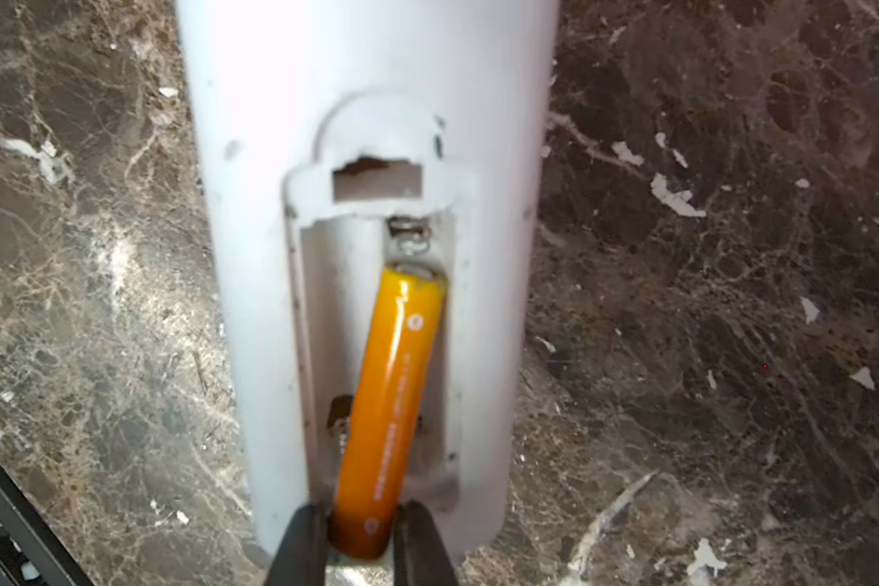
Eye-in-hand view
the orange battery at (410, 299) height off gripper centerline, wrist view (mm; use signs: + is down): -39
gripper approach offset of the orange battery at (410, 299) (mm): 8
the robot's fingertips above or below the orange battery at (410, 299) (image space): below
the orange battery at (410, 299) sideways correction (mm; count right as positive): +9
